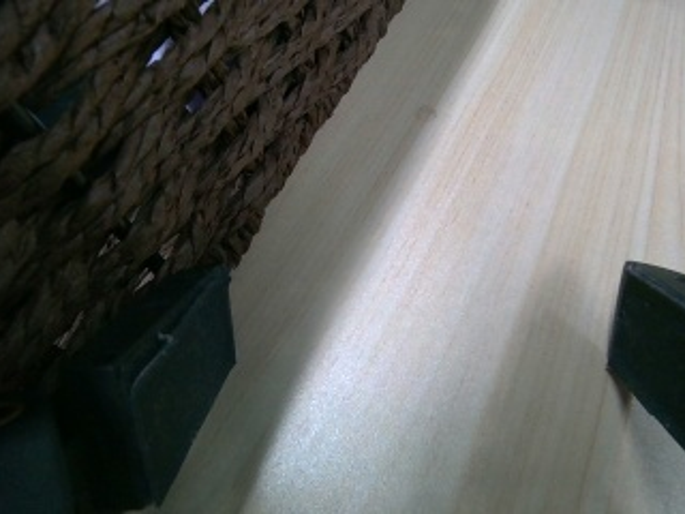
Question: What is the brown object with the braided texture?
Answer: A woven basket

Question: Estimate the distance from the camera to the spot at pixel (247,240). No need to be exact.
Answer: Approx. 116 mm

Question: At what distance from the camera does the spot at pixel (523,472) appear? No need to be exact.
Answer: Approx. 90 mm

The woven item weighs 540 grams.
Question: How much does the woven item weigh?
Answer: The woven item weighs 540 grams.

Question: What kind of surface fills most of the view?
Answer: It is a pale, light-coloured wooden surface with visible grain.

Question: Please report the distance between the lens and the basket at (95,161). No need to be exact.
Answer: Approx. 80 mm

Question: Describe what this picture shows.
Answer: A close-up from a gripper's camera shows a brown woven basket at the upper left on a pale wooden surface, with dark gripper fingers at the lower left and right edges.

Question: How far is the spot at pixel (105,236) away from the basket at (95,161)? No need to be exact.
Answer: Approx. 13 mm

